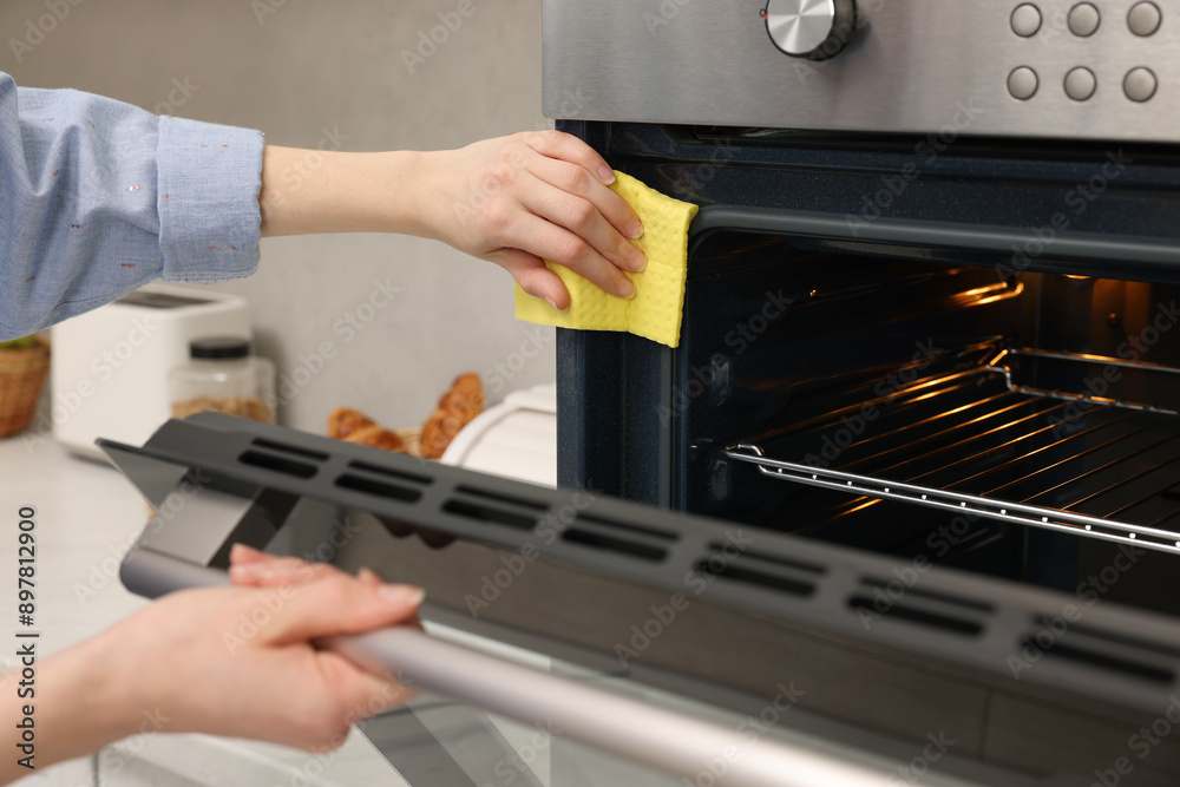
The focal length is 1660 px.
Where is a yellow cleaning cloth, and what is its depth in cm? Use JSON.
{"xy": [648, 284], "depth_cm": 96.7}
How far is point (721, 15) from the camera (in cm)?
90.9
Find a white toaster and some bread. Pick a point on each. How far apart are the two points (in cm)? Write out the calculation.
White toaster: pixel (129, 364), depth ≈ 185.3 cm
Bread: pixel (452, 414), depth ≈ 173.4 cm
Difference in the image plane ≈ 37.6 cm
Depth difference = 185.3 - 173.4 = 11.9 cm
Straight-line distance = √(difference in the image plane² + depth difference²) = √(37.6² + 11.9²) = 39.4 cm
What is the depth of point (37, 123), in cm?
101.8
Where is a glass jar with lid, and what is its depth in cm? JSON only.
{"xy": [223, 380], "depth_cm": 180.1}
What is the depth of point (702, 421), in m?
0.984
